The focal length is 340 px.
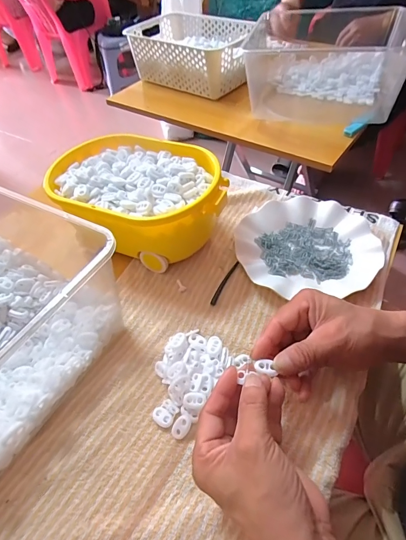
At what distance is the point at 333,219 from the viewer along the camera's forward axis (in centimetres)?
48.7

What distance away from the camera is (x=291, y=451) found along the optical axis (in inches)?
12.33

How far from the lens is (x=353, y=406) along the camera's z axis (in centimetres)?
33.0

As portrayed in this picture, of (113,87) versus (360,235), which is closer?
(360,235)

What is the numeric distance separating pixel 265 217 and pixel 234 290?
0.418 feet

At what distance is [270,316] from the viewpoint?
0.405 metres

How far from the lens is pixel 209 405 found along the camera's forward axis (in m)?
0.284

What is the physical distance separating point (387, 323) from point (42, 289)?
0.379 meters

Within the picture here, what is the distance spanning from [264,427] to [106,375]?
19.9 centimetres

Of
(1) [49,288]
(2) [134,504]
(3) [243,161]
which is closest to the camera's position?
(2) [134,504]

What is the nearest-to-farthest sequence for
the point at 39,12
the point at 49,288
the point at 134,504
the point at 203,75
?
the point at 134,504
the point at 49,288
the point at 203,75
the point at 39,12

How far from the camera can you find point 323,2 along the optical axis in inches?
49.26

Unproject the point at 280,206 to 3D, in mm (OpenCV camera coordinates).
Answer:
(117, -96, 501)

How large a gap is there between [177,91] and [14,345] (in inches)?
30.86

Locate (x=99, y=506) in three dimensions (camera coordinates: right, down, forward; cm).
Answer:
(-9.0, 20.7, 30.1)

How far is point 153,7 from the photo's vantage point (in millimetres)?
2227

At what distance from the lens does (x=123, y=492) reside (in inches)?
12.05

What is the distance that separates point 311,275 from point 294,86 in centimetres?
58.2

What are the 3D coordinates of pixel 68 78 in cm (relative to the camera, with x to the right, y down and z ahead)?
(-92.7, -132.7, 232.6)

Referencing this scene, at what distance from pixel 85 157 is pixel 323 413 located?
0.465m

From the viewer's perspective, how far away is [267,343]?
1.025ft

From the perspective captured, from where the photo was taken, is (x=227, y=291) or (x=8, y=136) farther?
(x=8, y=136)

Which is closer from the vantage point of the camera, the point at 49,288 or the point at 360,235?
the point at 49,288
